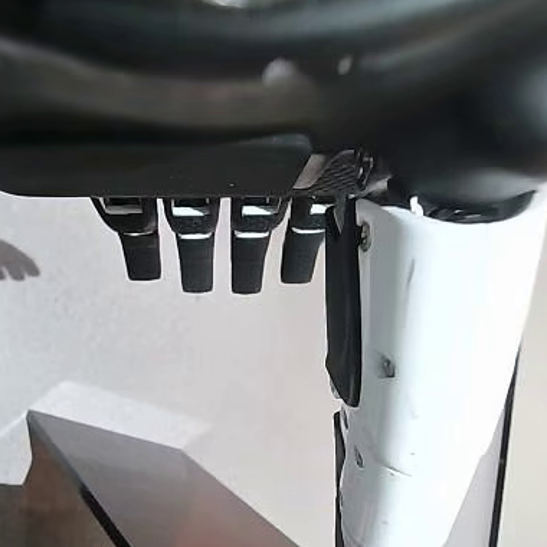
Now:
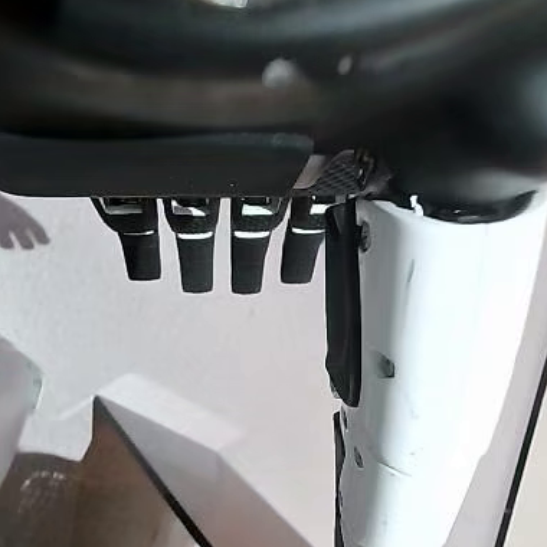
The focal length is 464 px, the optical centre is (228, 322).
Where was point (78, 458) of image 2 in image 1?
[20, 481]
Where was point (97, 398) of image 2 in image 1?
[30, 412]
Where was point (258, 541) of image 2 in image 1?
[214, 542]
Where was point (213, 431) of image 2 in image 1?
[173, 427]
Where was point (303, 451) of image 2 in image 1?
[275, 432]
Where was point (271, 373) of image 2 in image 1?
[228, 356]
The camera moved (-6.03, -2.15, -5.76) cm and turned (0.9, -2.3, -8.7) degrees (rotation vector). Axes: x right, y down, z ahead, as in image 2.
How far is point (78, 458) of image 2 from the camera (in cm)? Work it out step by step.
In image 1: (20, 481)
Lens distortion: small
Without the rotation = (20, 481) rotated by (-0.9, 2.3, 8.7) degrees = (19, 455)
Parallax in x = 19 - 78 = -59 px
Pixels from centre = 19 - 228 = -209 px
Depth = (focal length * move right - pixels from centre * move ahead) / parallax = (464 * (-6.03) - (-209) * (-5.76)) / (-59) = (-2797.92 - 1203.84) / (-59) = -4001.76 / (-59) = 67.8 cm
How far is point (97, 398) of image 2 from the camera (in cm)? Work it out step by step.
In image 1: (30, 412)
Lens distortion: small
Without the rotation = (30, 412) rotated by (-0.9, 2.3, 8.7) degrees = (39, 389)
Parallax in x = 39 - 97 = -58 px
Pixels from centre = 39 - 228 = -189 px
Depth = (focal length * move right - pixels from centre * move ahead) / parallax = (464 * (-6.03) - (-189) * (-5.76)) / (-58) = (-2797.92 - 1088.64) / (-58) = -3886.56 / (-58) = 67.0 cm
